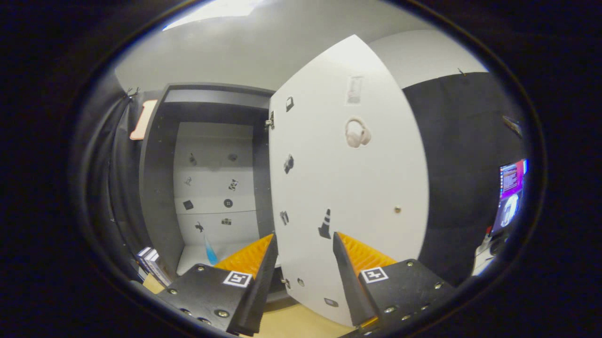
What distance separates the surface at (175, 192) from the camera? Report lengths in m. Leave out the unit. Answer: 0.452
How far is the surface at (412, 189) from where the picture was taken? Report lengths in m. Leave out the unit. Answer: 0.132
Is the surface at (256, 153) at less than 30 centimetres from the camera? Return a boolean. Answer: False
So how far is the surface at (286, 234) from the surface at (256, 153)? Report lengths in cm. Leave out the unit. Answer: 41.8
